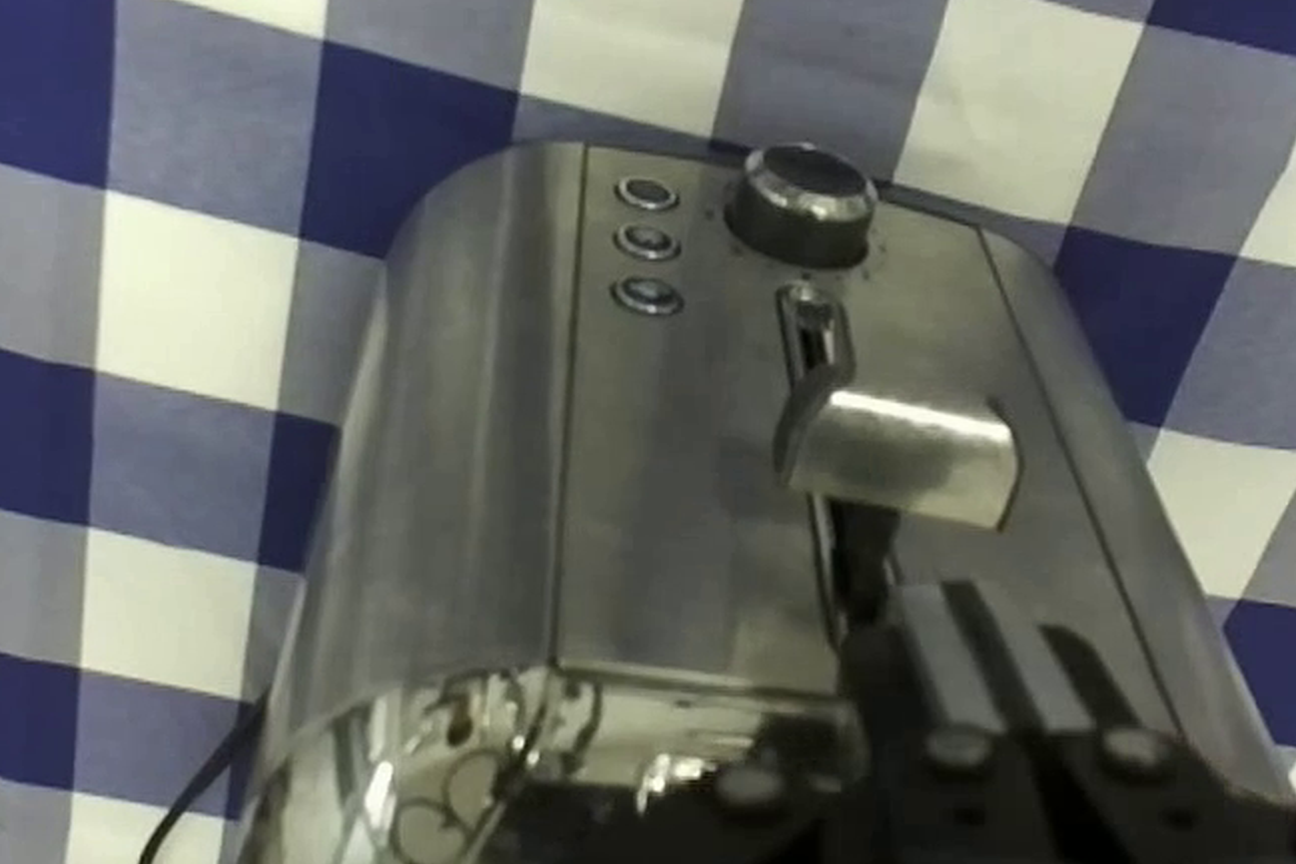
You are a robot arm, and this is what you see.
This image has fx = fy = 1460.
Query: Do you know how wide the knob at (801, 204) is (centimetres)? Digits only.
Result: 2.6
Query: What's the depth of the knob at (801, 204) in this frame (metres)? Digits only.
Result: 0.268
